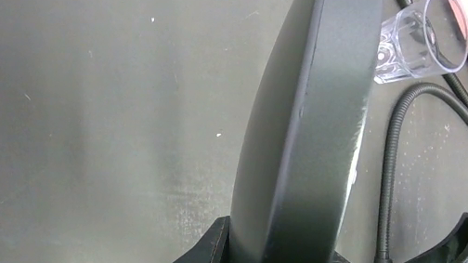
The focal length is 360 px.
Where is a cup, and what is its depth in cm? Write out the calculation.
Location: (423, 40)
Edges: (413, 3), (424, 76)
Size in the image = sqrt((424 - 413)^2 + (76 - 3)^2) = 74 px
True size ≈ 7.4 cm
Distance = focal length * true size / size in the image = 360 * 7.4 / 74 = 36.0 cm
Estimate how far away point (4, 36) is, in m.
0.235
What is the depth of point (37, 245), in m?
0.244
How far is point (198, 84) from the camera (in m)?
0.311
